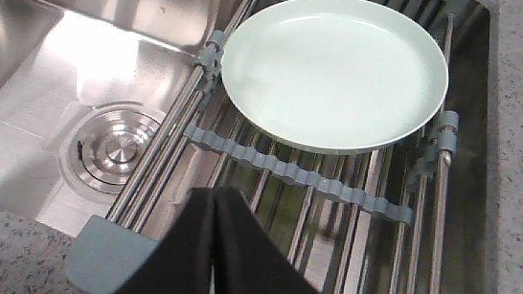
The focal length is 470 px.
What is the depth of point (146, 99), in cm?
56.9
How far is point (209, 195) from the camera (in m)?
0.111
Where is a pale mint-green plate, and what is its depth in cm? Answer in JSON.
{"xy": [334, 72], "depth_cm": 41.1}
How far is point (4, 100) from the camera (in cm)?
55.5
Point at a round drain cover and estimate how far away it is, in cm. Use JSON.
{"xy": [110, 148], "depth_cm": 52.4}
